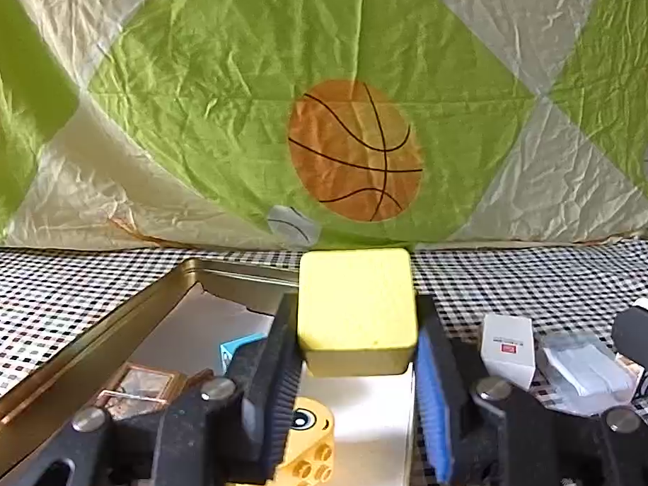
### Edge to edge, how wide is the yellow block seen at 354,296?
29 mm

